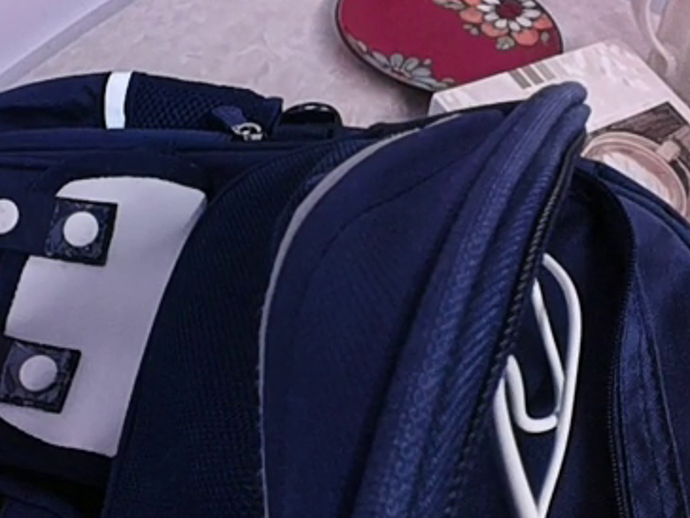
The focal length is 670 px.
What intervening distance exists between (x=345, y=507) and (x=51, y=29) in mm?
484

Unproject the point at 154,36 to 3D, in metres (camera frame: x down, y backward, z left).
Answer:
(-0.159, -0.446, 0.135)

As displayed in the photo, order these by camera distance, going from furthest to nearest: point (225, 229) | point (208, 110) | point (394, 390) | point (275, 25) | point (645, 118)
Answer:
1. point (275, 25)
2. point (645, 118)
3. point (208, 110)
4. point (225, 229)
5. point (394, 390)

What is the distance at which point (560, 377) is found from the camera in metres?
0.20

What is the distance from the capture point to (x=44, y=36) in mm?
455

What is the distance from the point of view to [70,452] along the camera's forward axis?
7.97 inches

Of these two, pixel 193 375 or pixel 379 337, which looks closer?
pixel 379 337

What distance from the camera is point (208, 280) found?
0.20 meters

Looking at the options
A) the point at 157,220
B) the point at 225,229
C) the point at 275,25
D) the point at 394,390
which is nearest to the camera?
the point at 394,390

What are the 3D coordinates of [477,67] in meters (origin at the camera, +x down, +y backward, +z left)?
(-0.128, -0.432, -0.090)

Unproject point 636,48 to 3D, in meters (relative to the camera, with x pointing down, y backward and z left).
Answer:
(-0.162, -0.471, -0.229)

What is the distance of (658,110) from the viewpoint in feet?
1.24

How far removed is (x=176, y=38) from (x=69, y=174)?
0.737ft

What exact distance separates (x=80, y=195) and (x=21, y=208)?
0.03 meters

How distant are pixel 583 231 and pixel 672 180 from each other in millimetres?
151

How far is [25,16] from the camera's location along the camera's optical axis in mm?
432

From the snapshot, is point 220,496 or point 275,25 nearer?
point 220,496

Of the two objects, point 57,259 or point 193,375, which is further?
point 57,259

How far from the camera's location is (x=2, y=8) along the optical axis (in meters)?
0.41

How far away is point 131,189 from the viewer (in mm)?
254

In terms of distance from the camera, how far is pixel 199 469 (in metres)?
0.17

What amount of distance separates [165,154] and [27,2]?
0.864ft
